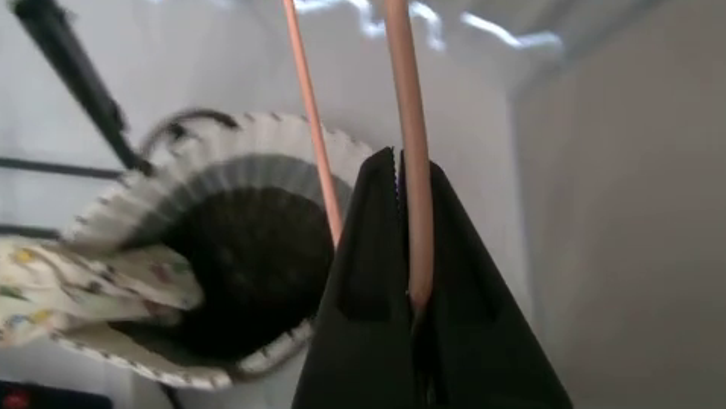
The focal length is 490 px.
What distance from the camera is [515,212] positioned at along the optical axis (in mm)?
1306

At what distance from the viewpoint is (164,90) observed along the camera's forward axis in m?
1.154

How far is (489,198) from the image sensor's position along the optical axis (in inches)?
51.17

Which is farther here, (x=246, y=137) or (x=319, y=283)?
(x=319, y=283)

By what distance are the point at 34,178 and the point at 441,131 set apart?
0.967 metres

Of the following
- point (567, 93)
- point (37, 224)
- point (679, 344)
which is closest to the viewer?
point (679, 344)

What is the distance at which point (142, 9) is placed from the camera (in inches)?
46.54

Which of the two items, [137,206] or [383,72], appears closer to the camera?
[137,206]

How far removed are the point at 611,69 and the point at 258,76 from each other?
824 mm

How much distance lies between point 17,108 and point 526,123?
1.252 meters

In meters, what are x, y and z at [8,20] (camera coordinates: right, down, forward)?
(-0.828, -0.429, 1.100)

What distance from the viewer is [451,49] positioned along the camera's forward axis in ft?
4.464

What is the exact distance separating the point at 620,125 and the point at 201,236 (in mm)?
919

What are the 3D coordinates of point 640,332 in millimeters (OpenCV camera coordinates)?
(518, 238, 928)

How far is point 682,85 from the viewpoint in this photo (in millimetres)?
893

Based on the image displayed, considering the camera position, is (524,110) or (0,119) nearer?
(0,119)

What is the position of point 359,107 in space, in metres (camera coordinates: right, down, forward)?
(-0.011, -0.255, 1.272)

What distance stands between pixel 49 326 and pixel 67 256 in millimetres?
83

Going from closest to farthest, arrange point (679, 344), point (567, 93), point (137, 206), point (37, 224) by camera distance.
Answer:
point (137, 206), point (679, 344), point (37, 224), point (567, 93)

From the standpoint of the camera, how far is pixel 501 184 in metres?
1.327

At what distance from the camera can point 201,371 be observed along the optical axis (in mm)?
631

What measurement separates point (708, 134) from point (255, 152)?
773 mm

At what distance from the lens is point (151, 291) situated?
0.708 metres
